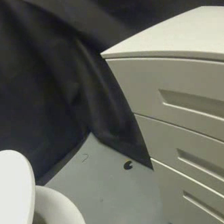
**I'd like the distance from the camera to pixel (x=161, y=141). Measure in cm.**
About 39.4 centimeters from the camera.

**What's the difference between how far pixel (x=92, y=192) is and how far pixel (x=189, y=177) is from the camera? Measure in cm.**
44.5 centimeters more distance.

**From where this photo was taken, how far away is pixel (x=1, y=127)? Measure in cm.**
101.6 centimeters or so.

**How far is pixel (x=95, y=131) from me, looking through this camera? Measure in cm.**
I'd estimate 123.8 centimeters.

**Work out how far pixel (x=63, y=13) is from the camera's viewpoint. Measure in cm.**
Pixel (x=63, y=13) sits about 97.4 centimeters away.

